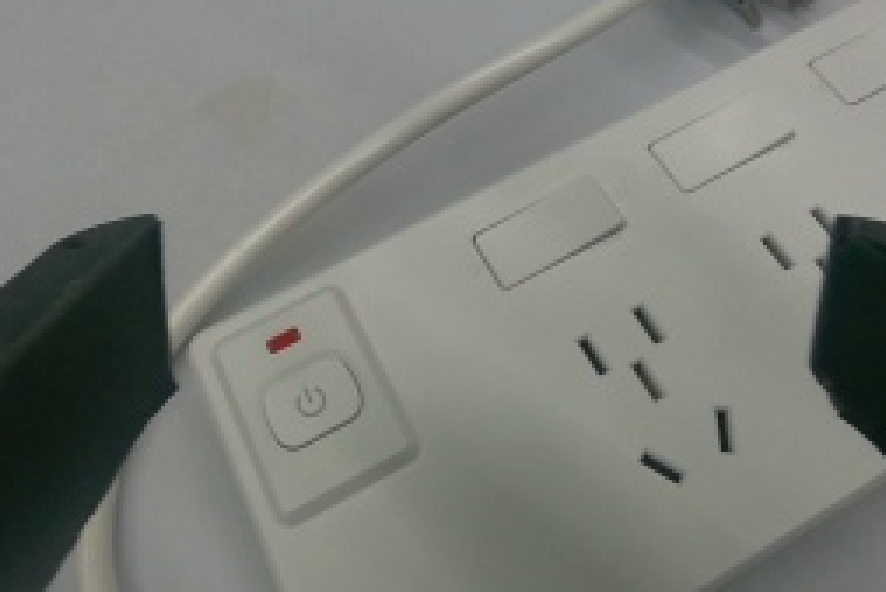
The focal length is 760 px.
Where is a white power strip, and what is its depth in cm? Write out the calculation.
Pixel: (730, 310)
Edges: (614, 124), (811, 519)
Span in the image = sqrt((811 - 614)**2 + (519 - 124)**2) = 441 px
Physical span ~ 8.5 cm
Depth = focal length * physical span / span in the image = 760 * 8.5 / 441 = 14.6 cm
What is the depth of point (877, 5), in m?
0.179
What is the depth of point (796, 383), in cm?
14.2
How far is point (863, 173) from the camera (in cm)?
16.0
